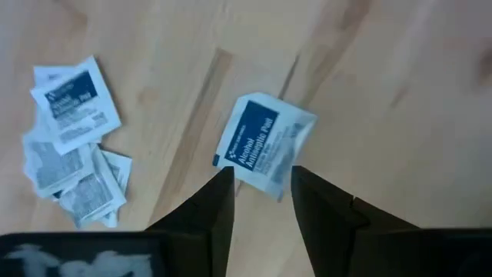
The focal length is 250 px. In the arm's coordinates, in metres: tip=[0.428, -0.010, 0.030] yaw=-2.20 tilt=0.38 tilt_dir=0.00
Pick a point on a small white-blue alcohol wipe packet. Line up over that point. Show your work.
Small white-blue alcohol wipe packet: pixel (269, 127)
Where the gripper would land: (276, 168)
Gap right in the picture ≈ -0.004 m
Gap up in the picture ≈ 0.023 m
Picture right, in the arm's axes = (cos(yaw), sin(yaw)) = (cos(-2.20), sin(-2.20)) = (-0.589, -0.808)
Picture up, in the arm's axes = (-sin(yaw), cos(yaw)) = (0.808, -0.589)
Move = gap right × picture right + gap up × picture up = -0.004 × (-0.589, -0.808) + 0.023 × (0.808, -0.589) = (0.021, -0.010) m
Goal = tip + move = (0.428, -0.010) + (0.021, -0.010) = (0.449, -0.020) m
Length of the move = √(0.021² + (-0.010)²) = 0.023 m
Lined up to begin with (within 0.02 m)? 0.023 ≥ 0.02, so no
